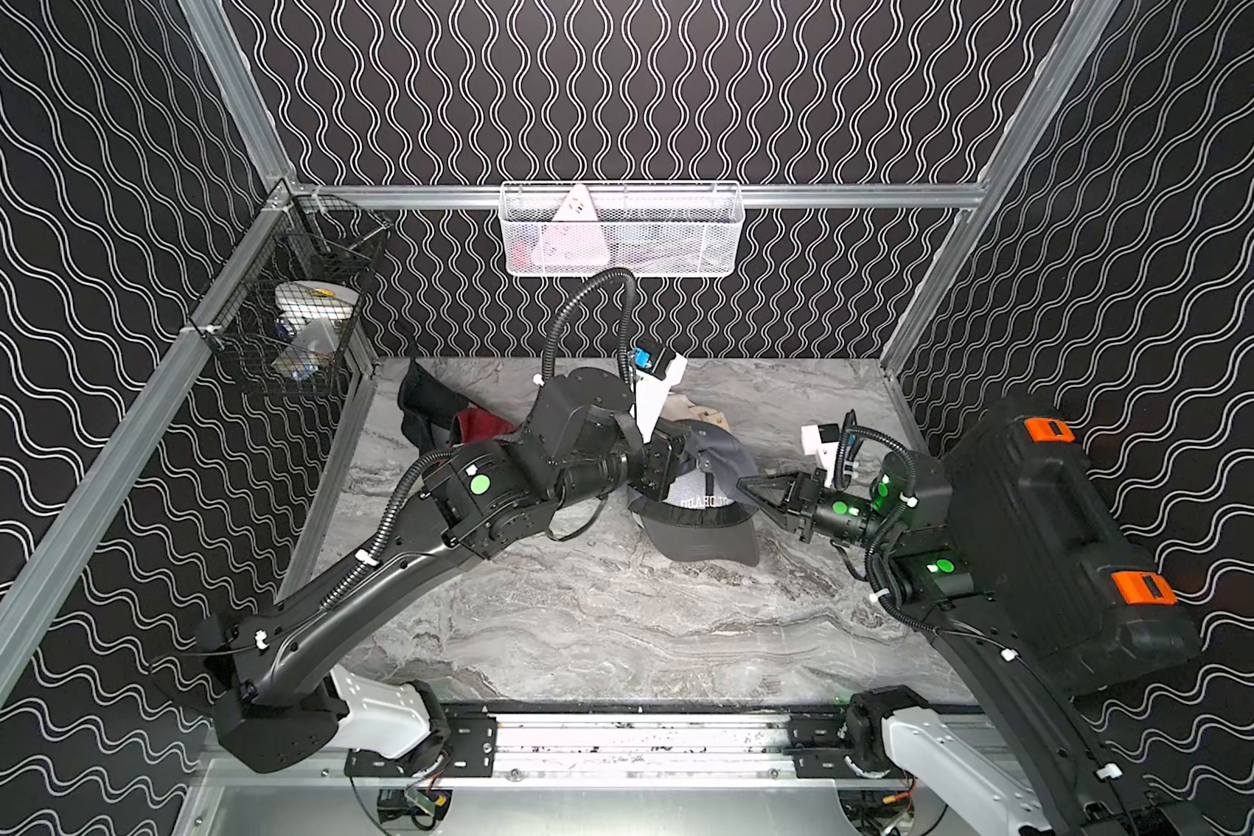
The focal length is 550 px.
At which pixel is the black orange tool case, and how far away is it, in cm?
(1022, 484), 76.0 cm
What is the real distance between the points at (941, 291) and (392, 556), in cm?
112.7
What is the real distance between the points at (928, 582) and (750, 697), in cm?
37.2
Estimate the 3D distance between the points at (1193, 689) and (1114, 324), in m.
0.80
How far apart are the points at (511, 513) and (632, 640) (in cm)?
53.2
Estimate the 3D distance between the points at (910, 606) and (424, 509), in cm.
48.4
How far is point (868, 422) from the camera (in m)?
1.13
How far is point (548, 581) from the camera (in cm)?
91.3
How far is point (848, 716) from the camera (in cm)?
69.2
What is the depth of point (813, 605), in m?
0.89
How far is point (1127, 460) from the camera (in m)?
0.69
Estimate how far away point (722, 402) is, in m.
1.17
